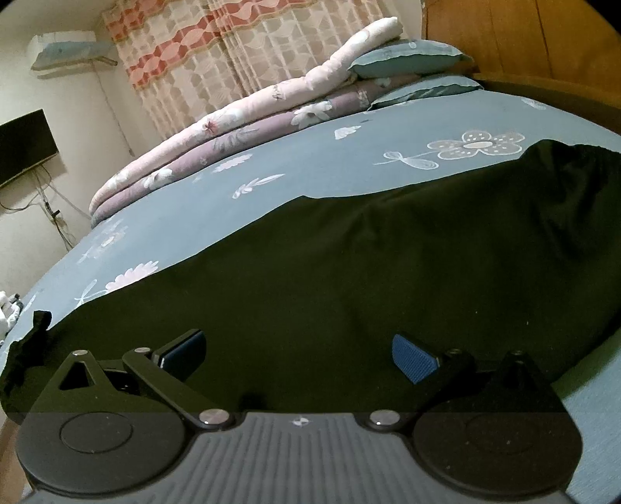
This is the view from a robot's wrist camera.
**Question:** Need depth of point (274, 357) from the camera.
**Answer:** 6.8 in

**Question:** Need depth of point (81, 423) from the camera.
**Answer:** 1.7 in

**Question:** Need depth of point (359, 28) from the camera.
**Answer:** 67.5 in

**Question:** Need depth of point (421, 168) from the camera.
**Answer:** 13.2 in

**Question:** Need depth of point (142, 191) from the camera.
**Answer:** 47.8 in

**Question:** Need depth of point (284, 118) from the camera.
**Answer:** 38.8 in

